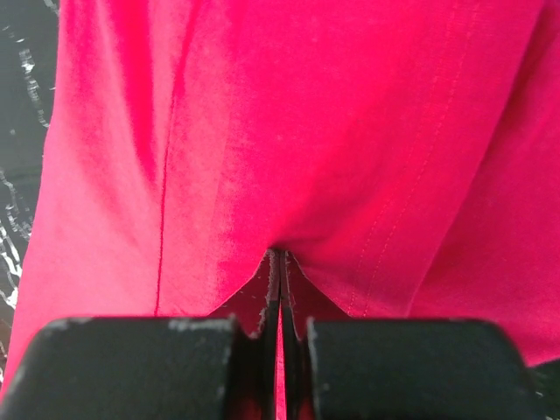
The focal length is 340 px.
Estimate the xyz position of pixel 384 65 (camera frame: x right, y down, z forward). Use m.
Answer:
(0.032, -0.047, 0.107)

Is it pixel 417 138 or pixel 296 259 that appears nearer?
pixel 417 138

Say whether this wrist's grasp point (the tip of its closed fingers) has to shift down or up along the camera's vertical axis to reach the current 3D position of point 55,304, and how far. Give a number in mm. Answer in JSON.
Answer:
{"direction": "down", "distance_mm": 37}

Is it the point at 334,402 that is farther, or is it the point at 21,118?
the point at 21,118

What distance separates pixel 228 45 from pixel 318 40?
0.032 m

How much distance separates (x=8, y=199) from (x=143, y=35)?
185mm

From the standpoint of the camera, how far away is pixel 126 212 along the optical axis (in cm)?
16.3

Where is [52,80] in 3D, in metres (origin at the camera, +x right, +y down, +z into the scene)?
(-0.126, -0.073, 0.185)

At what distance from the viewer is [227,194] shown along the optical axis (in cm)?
13.7

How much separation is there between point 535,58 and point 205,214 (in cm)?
12.6

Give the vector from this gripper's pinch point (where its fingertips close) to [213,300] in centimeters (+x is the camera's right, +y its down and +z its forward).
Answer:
(-3.1, 2.1, 1.0)

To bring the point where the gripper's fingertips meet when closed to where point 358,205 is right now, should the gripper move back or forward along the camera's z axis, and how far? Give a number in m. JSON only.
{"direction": "back", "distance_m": 0.022}

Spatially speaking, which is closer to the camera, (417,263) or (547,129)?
(547,129)

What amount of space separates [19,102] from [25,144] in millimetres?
25

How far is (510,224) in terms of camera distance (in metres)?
0.117

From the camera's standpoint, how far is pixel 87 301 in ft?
0.663

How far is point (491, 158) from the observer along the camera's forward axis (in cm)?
11.4

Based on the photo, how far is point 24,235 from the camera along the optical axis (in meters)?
0.243

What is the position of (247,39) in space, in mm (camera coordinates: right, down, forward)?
(-12, -59, 116)

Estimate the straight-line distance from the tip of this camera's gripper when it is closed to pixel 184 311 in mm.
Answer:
61

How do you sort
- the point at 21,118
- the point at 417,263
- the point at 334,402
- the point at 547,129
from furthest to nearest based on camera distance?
the point at 21,118 > the point at 417,263 > the point at 547,129 > the point at 334,402

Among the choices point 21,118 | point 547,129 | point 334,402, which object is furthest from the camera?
point 21,118

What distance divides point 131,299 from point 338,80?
6.12 inches

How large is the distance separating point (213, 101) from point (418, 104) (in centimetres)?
7.3

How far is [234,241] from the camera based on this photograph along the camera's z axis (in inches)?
5.60

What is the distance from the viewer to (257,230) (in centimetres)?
13.7

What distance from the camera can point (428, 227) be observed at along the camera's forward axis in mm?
124
